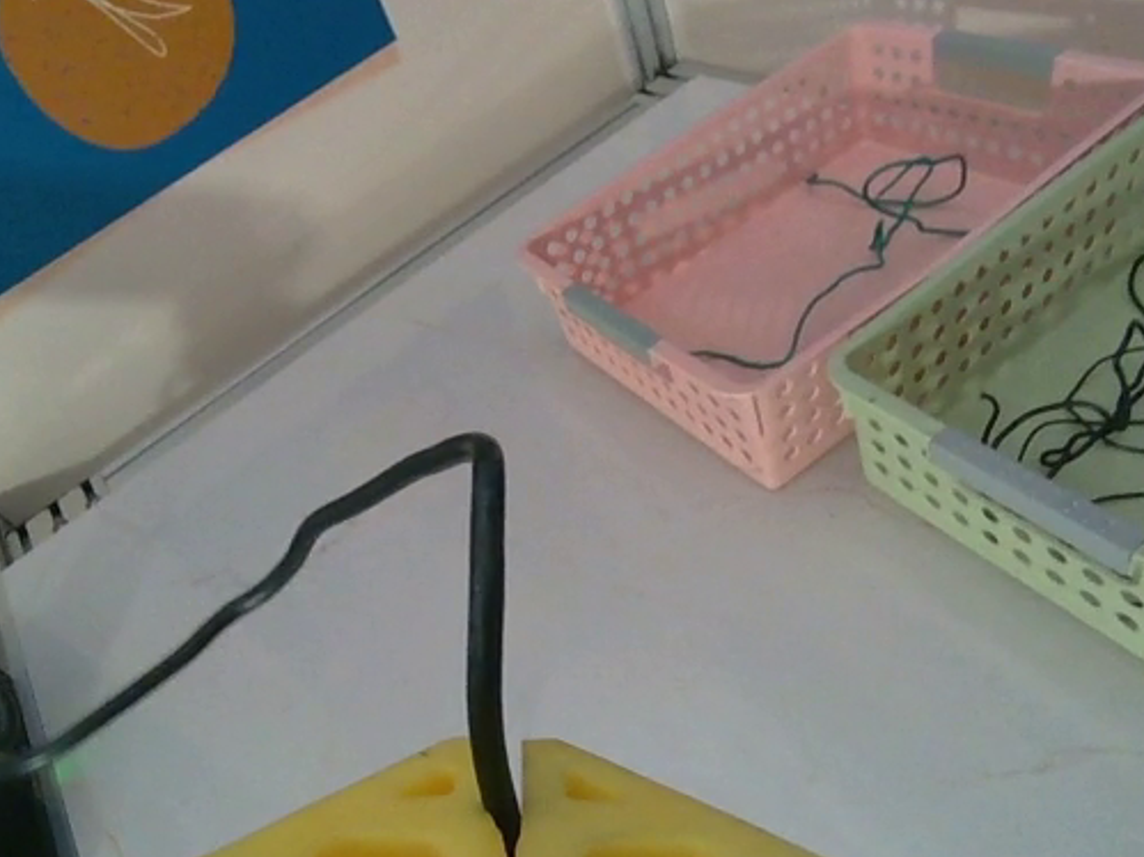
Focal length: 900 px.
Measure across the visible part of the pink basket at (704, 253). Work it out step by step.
True size ≈ 29.3 cm
Edge pixels: (637, 393), (969, 35)
Size in the image = √((969 - 637)² + (393 - 35)²) = 488 px
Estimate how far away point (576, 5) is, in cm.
81.8
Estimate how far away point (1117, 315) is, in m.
0.454
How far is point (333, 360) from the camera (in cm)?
68.7
